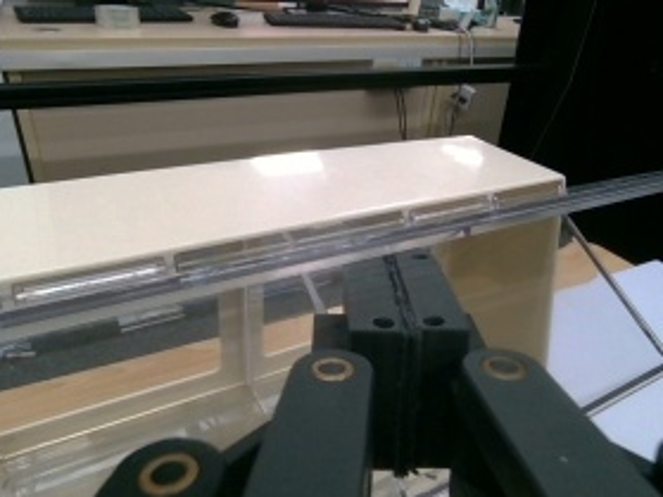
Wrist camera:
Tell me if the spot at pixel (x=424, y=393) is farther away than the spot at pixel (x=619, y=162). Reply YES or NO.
NO

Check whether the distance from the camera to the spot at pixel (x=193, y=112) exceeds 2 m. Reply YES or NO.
NO

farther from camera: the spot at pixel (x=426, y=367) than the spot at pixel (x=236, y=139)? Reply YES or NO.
NO

